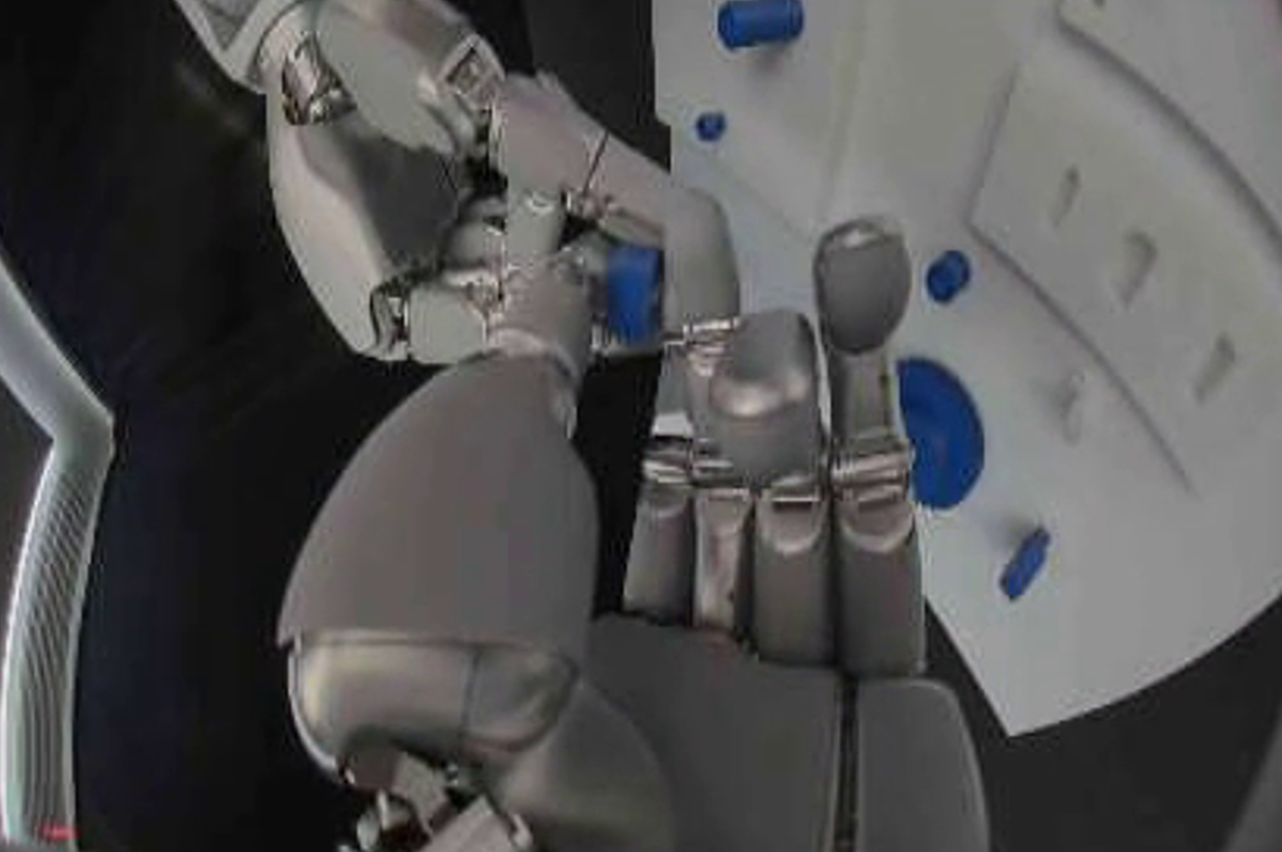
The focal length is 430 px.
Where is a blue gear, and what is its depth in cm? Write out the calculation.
Position in the image: (941, 433)
Edge pixels: (932, 361), (957, 503)
Span in pixels = √((957 - 932)² + (503 - 361)²) = 144 px
Physical span ≈ 5.4 cm
Depth = focal length × physical span / span in pixels = 430 × 5.4 / 144 = 16.1 cm
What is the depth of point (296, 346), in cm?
98.7
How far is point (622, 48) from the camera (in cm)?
33.4
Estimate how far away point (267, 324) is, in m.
1.054
